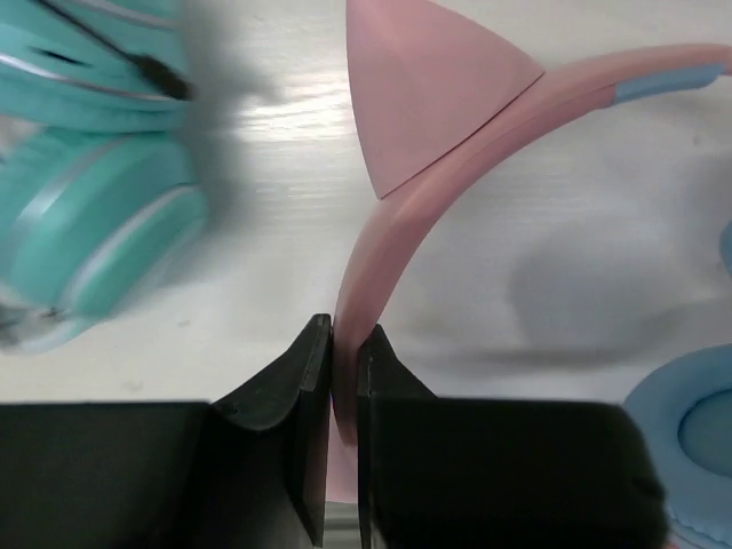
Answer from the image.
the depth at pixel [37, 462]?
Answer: 32 millimeters
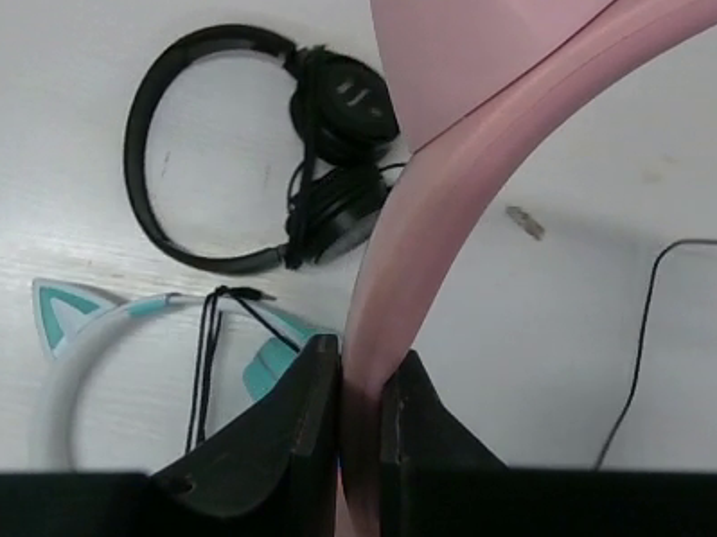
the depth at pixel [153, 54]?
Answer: 457 millimeters
